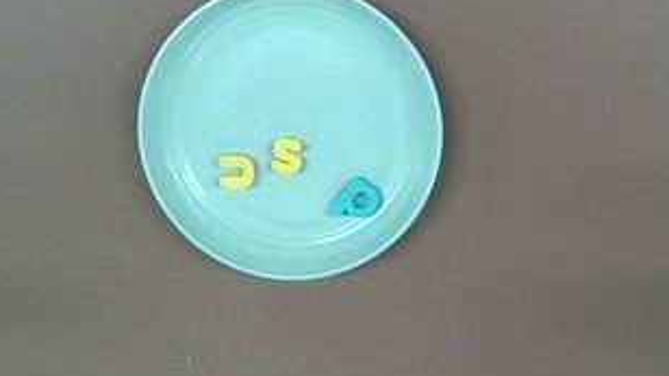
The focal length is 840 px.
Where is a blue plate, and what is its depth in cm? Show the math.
Location: (272, 64)
Endpoints: (140, 130), (442, 130)
Size in pixels = 442 − 140 = 302 px
Actual size ≈ 19.9 cm
Distance = focal length × actual size / size in pixels = 840 × 19.9 / 302 = 55.4 cm
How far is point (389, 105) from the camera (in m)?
0.566
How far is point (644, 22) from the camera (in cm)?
56.2
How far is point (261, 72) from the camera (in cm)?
56.2
